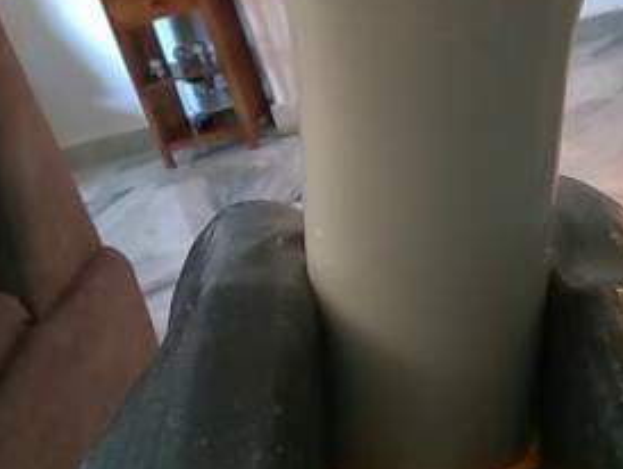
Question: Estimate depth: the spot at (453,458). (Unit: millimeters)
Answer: 79

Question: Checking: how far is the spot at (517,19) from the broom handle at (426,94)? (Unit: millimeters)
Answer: 8

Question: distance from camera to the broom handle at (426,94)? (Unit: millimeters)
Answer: 64

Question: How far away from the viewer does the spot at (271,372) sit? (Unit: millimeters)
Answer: 65

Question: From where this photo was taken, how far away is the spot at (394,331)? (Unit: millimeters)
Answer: 73

